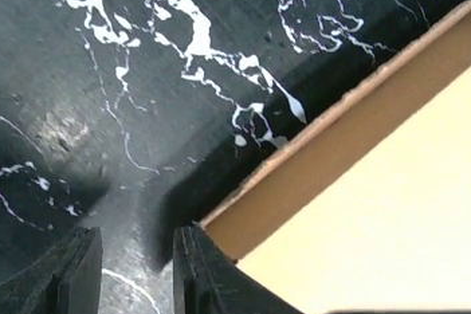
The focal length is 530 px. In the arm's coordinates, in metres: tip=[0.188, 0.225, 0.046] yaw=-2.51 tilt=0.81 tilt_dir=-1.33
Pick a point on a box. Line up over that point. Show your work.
Box: at (435, 192)
Spot straight below the gripper: (97, 214)
Gap right in the picture ≈ 0.116 m
Gap up in the picture ≈ 0.007 m
Picture right, in the arm's axes = (cos(yaw), sin(yaw)) = (cos(-2.51), sin(-2.51)) = (-0.807, -0.590)
Picture up, in the arm's axes = (-sin(yaw), cos(yaw)) = (0.590, -0.807)
Move = gap right * picture right + gap up * picture up = 0.116 * (-0.807, -0.590) + 0.007 * (0.590, -0.807) = (-0.089, -0.074) m
New position = tip + move = (0.188, 0.225) + (-0.089, -0.074) = (0.099, 0.151) m
Length of the move = sqrt((-0.089)^2 + (-0.074)^2) = 0.116 m
Lined up already (within 0.02 m)? 0.116 >= 0.02, so no
